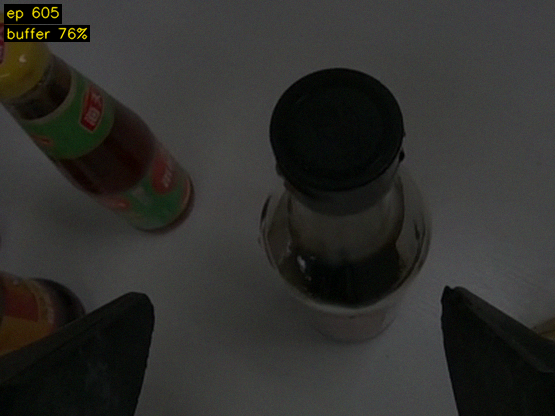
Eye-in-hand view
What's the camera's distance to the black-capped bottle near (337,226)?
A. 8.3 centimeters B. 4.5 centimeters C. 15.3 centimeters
C

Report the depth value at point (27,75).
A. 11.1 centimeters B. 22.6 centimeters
B

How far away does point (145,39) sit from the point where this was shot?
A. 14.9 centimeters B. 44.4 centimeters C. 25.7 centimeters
B

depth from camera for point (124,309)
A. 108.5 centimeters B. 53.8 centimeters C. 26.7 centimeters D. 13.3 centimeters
D

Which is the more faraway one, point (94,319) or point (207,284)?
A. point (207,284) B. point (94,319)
A

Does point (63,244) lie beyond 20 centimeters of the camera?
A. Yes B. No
A

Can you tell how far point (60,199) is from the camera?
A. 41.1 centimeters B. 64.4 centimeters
A

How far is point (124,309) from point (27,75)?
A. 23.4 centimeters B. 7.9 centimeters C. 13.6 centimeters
C

